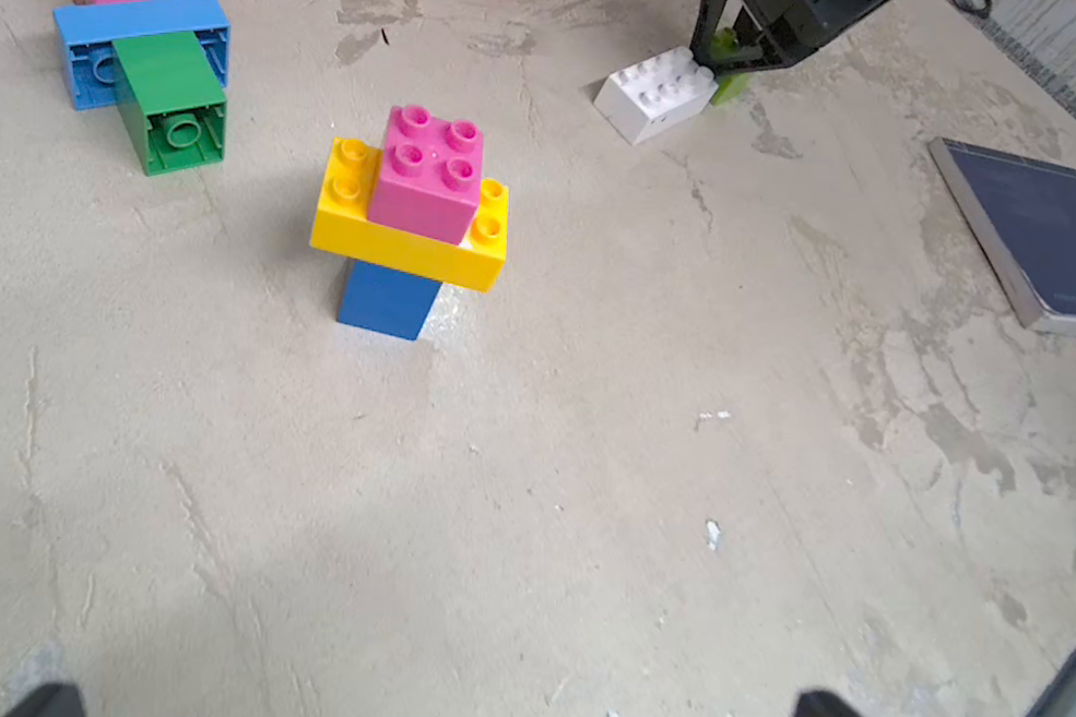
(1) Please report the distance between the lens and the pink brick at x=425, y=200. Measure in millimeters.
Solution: 218 mm.
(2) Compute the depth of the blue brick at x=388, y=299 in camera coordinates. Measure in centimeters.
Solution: 26 cm or so.
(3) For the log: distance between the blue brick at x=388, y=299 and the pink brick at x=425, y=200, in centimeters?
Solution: My estimate is 5 cm.
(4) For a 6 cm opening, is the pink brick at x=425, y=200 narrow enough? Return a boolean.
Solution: true
